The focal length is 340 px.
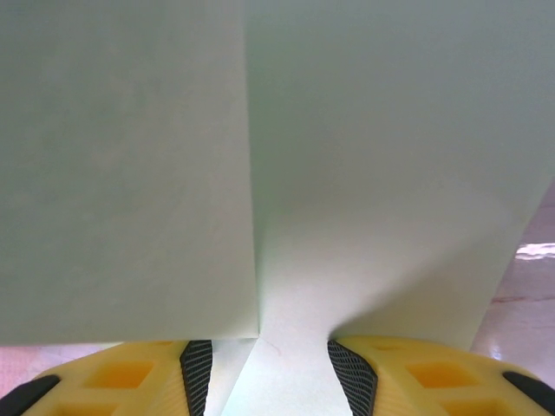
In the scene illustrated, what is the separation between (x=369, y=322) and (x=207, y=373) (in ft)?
0.151

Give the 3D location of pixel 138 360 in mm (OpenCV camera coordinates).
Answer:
(-28, 31, 70)

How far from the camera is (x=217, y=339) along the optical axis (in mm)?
86

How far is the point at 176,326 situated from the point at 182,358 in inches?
0.57

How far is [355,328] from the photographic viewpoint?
7.4 cm

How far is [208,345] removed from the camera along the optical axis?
0.091 m

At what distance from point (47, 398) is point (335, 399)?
0.070 meters

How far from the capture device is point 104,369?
67mm

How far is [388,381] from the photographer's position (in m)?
0.062

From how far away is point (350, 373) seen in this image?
7.8 centimetres

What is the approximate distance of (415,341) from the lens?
7.3 centimetres

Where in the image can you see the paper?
[365,173]

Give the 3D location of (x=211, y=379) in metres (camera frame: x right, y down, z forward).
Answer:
(-0.020, 0.054, 0.107)

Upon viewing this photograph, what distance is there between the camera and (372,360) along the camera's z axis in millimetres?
68
